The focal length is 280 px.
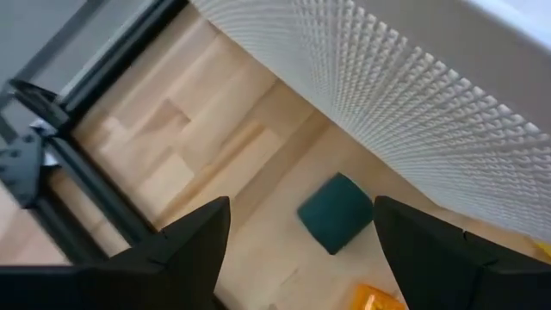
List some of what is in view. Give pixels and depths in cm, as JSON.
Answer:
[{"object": "dark green roll", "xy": [336, 213], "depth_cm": 22.0}]

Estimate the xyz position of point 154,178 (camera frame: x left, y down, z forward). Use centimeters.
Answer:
(12.7, 2.1, 28.5)

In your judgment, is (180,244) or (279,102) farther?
(279,102)

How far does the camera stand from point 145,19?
29.2 cm

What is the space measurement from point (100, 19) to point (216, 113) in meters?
0.173

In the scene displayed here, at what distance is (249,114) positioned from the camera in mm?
276

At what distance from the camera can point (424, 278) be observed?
0.075 meters

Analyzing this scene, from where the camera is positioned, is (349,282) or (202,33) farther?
(202,33)

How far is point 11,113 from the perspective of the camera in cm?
28.8

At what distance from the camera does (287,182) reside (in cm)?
26.4

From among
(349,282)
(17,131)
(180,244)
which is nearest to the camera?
(180,244)

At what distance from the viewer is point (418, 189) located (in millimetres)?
242

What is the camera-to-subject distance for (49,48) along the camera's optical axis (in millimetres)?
314

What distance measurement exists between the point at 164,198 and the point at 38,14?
0.268 m

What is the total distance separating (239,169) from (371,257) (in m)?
0.145

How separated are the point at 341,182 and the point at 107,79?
0.874 ft

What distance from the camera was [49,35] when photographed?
31.5cm

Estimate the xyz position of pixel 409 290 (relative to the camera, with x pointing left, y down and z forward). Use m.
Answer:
(-0.039, 0.040, 0.082)
